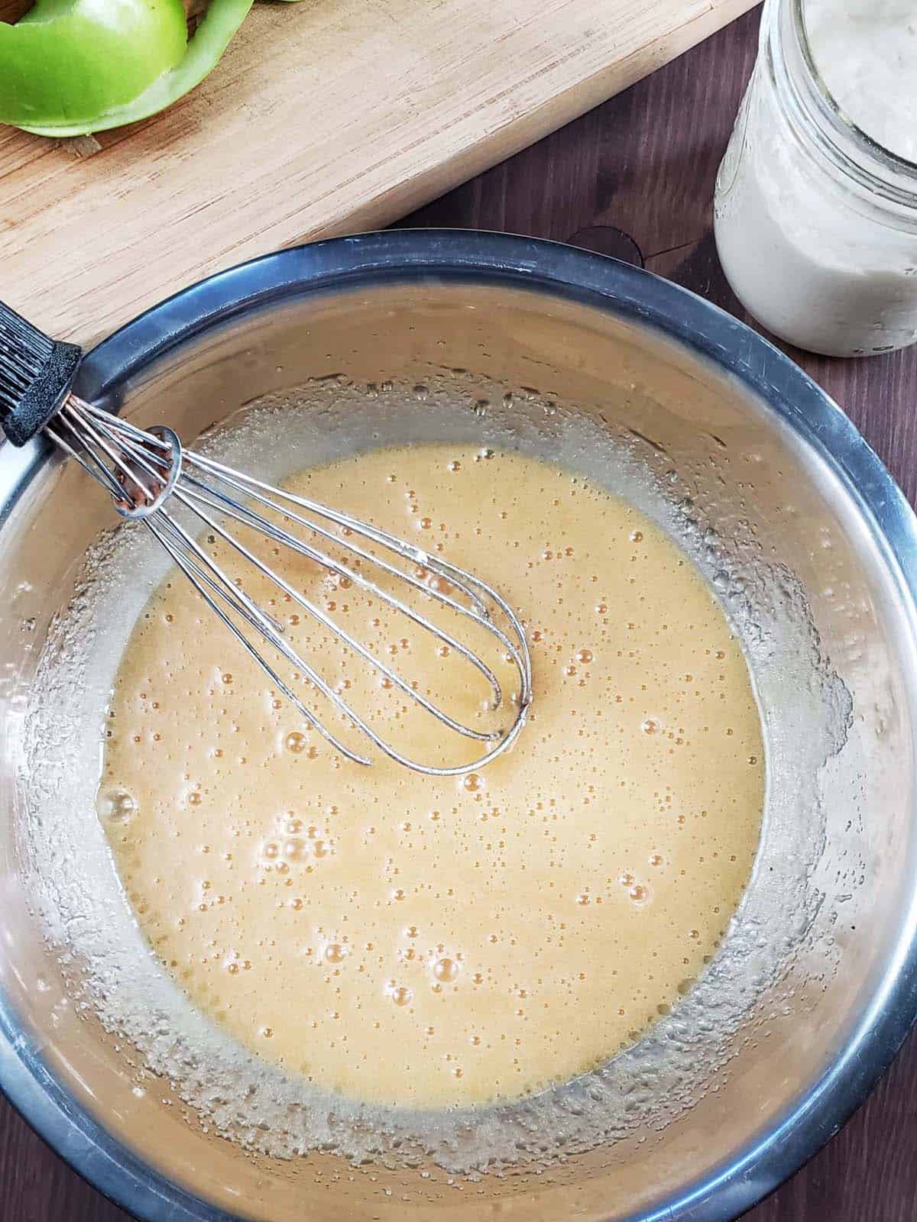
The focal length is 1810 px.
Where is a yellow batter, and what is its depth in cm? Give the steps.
Position in the image: (461, 861)
Edge pixels: (168, 964), (735, 641)
Apparent size = √((735 - 168)² + (964 - 641)²) = 653 px
Physical size ≈ 17.5 cm
Depth = focal length × physical size / apparent size = 1810 × 17.5 / 653 = 48.5 cm
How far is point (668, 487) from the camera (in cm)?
48.7
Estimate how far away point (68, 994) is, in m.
0.457
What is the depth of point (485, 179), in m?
0.486
